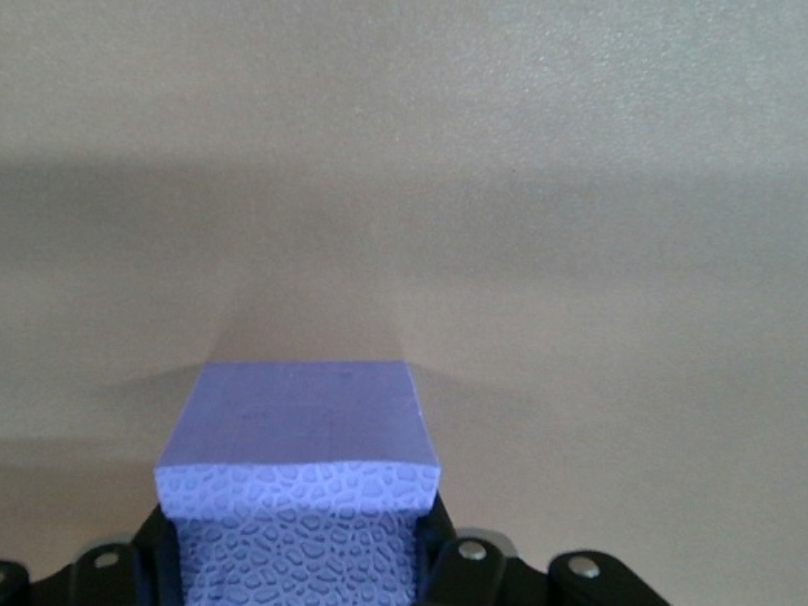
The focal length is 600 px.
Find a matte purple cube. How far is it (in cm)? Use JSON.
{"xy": [297, 475], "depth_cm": 11.9}
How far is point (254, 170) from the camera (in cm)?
16.4
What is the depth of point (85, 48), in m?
0.16
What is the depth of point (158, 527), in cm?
12.6
